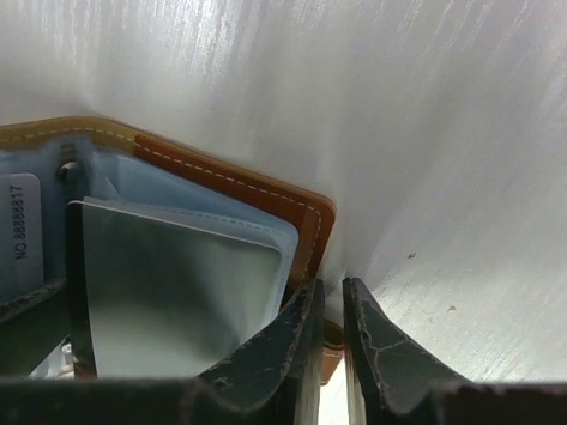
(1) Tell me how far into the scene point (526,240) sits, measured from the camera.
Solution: Depth: 0.125 m.
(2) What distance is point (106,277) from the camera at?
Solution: It's about 0.149 m away.
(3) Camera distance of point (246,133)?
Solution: It's roughly 0.135 m from the lens.
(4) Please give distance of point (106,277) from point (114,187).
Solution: It comes to 0.025 m.
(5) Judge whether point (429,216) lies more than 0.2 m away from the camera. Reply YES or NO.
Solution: NO
